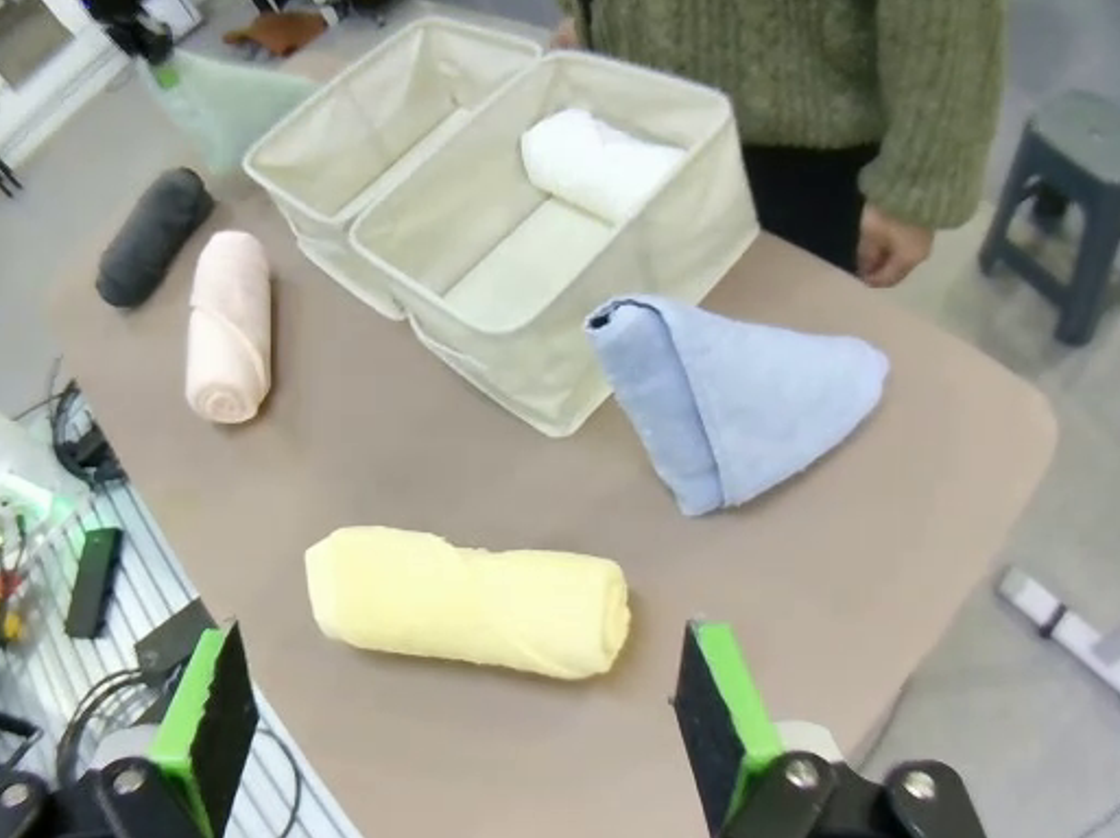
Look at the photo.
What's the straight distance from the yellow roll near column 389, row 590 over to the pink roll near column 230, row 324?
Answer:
36.0 cm
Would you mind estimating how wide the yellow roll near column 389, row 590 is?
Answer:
7.4 cm
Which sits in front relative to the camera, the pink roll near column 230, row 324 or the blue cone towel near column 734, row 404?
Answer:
the blue cone towel
